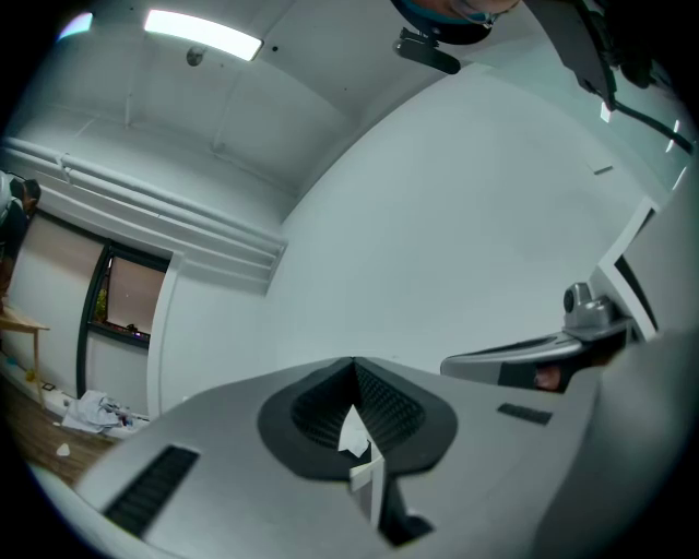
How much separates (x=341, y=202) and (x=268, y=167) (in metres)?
1.612

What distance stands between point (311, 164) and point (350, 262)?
184.5 cm

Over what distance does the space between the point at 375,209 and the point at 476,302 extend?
576 mm

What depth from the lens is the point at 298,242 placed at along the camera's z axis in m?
1.289

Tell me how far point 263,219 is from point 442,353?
6.580 ft

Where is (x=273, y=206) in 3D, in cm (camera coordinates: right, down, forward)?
(-97.1, -88.6, 184.9)

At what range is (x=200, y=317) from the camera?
41.58 inches

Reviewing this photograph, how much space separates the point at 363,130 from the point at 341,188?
1052 mm

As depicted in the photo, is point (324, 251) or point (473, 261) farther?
point (324, 251)

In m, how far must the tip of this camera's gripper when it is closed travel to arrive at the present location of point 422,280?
0.430

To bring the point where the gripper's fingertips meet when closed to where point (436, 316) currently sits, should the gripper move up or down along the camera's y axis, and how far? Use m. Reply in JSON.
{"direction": "down", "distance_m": 0.053}

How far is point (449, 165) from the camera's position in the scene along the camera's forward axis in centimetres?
49.2

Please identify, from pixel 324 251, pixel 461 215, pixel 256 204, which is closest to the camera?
pixel 461 215

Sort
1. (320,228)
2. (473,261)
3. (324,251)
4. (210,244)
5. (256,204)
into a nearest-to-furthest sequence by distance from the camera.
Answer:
(473,261) → (324,251) → (320,228) → (210,244) → (256,204)

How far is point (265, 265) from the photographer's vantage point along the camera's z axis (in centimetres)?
169.9

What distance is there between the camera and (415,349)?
0.436 metres

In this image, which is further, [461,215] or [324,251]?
[324,251]

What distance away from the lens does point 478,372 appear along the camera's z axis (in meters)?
0.088

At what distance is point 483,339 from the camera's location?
319 millimetres

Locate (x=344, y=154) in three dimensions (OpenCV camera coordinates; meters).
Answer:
(-0.059, -1.049, 1.206)

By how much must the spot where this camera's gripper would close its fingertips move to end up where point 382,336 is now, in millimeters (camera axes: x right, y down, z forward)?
(97, 145, 418)

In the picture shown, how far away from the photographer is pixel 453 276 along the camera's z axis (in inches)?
16.29

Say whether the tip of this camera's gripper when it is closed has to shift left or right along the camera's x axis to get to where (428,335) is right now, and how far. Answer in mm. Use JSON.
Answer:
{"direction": "right", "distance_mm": 207}

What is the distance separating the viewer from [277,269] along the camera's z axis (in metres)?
1.493

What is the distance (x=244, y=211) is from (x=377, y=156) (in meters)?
1.488

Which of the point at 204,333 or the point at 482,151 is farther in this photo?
the point at 204,333

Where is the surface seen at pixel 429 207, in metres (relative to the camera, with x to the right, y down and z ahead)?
(0.274, -0.245, 0.521)
